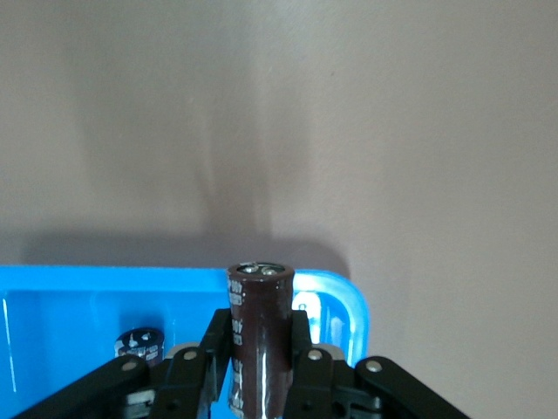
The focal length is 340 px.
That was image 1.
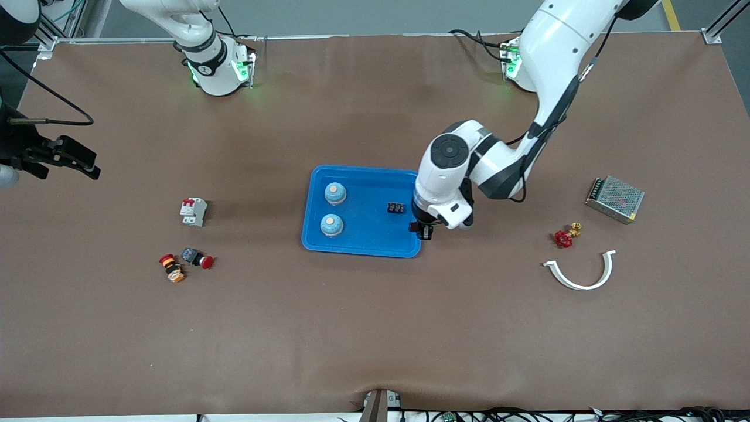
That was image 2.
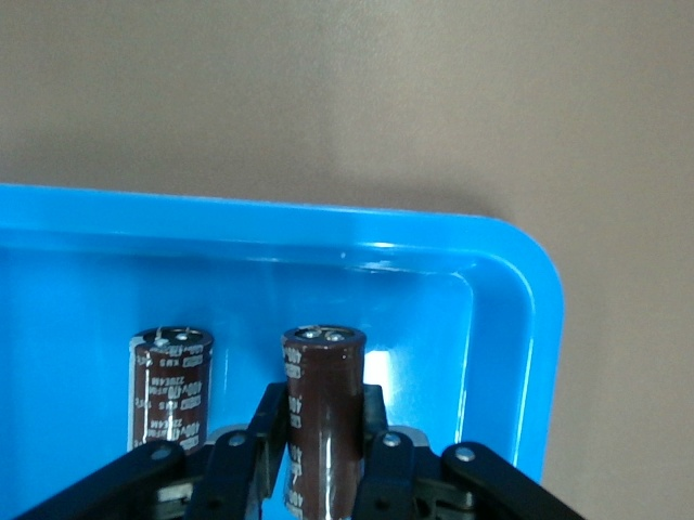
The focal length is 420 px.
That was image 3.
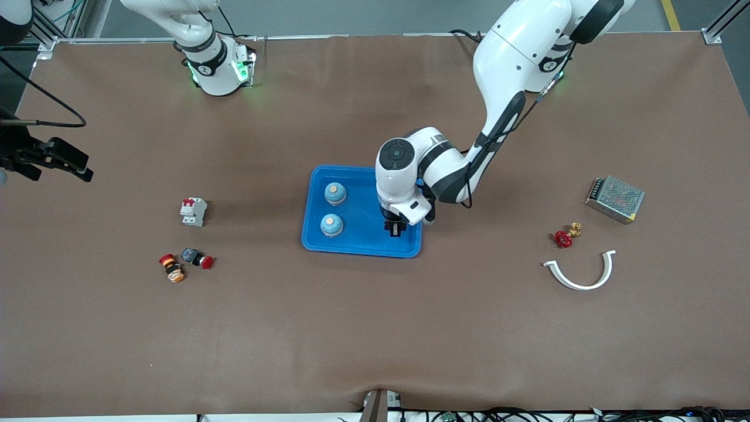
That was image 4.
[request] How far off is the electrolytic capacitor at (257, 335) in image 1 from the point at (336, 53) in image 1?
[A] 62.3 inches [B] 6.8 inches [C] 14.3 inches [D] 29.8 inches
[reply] B
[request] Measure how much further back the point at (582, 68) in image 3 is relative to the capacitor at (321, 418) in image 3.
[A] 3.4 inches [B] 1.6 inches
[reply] B
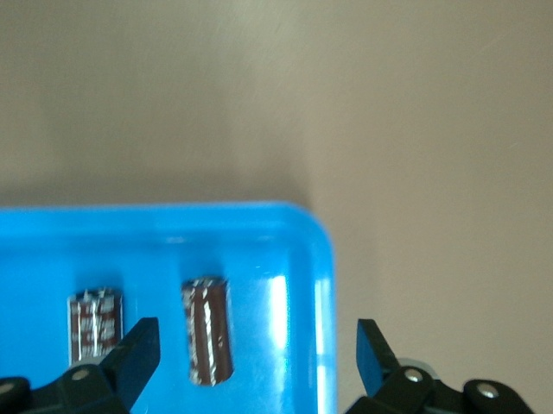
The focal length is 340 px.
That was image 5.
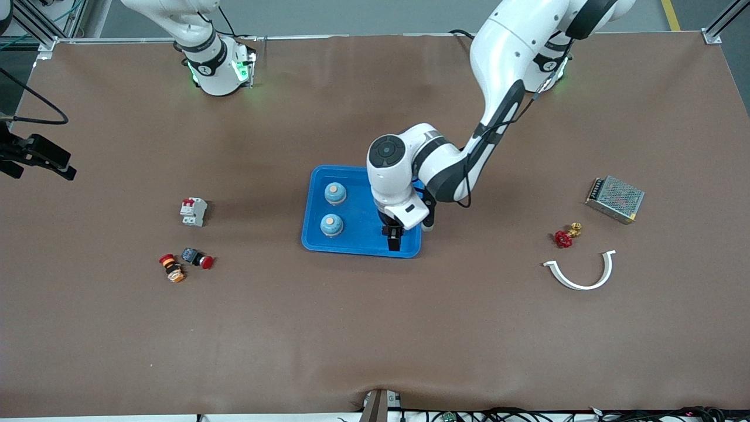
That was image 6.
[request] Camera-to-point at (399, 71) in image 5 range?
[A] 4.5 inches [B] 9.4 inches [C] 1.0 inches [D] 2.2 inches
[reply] B
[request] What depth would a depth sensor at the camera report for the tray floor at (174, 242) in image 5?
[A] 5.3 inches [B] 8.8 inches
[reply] B
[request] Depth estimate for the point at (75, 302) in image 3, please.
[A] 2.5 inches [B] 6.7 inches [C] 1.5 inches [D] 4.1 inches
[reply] B
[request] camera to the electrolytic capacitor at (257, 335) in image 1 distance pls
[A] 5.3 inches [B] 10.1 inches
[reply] A
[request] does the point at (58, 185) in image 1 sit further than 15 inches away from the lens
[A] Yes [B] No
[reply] B
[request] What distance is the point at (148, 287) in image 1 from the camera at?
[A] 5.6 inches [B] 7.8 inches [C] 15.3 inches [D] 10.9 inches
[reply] B
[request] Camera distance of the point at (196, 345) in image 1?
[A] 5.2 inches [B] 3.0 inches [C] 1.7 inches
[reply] A
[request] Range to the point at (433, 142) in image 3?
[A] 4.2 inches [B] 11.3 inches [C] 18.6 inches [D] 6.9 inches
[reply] D
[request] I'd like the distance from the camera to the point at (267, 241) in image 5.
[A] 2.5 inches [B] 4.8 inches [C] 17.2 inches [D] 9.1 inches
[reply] D
